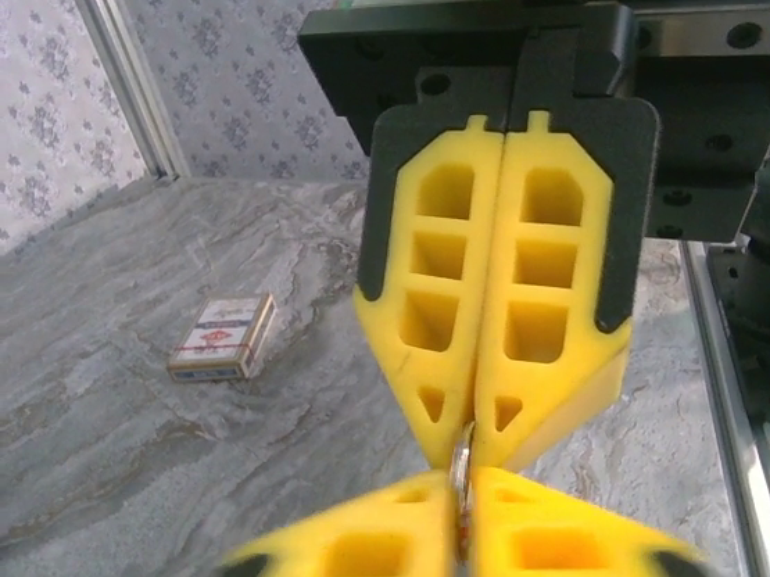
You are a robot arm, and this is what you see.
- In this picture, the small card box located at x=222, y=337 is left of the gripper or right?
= left
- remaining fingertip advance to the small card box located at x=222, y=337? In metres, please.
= 0.298
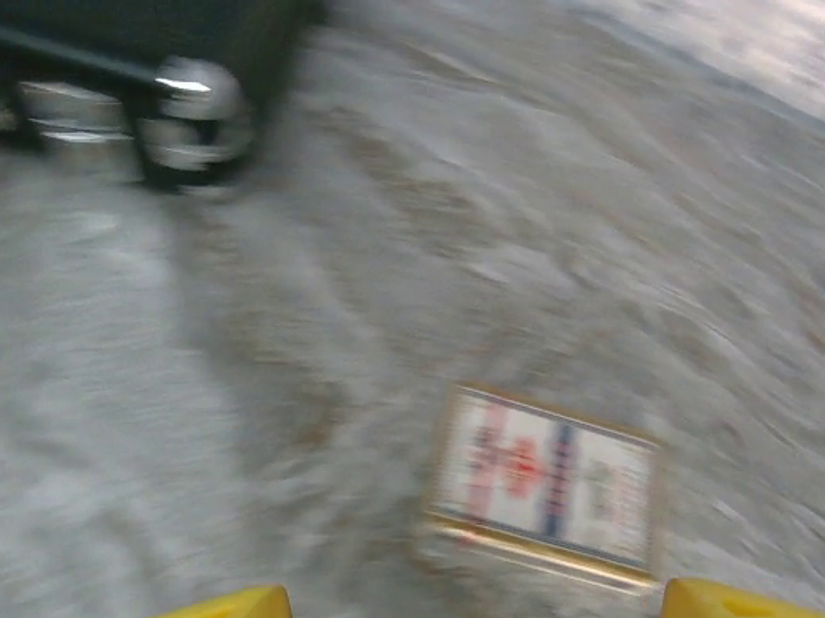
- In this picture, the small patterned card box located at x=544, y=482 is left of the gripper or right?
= right
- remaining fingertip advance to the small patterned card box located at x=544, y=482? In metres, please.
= 0.119
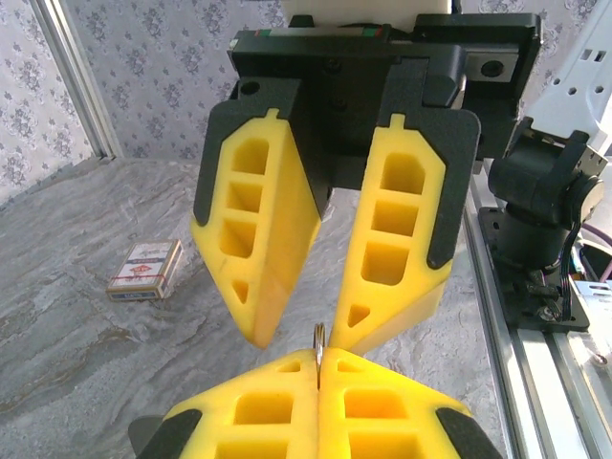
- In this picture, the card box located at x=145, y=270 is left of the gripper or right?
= left
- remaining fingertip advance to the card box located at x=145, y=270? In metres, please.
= 0.291
